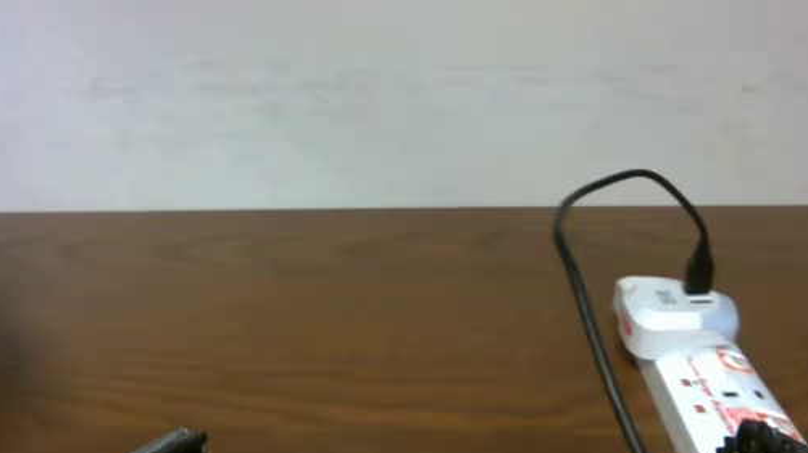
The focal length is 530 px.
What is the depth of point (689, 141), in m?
0.566
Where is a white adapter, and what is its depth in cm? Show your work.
Position in the image: (678, 328)
Edge pixels: (658, 410), (752, 366)
Size in pixels = √((752 − 658)² + (410 − 366)²) = 104 px
Actual size ≈ 6.6 cm
Depth = focal length × actual size / size in pixels = 530 × 6.6 / 104 = 33.6 cm
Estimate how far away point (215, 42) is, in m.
0.525
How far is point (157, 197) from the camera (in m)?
0.612
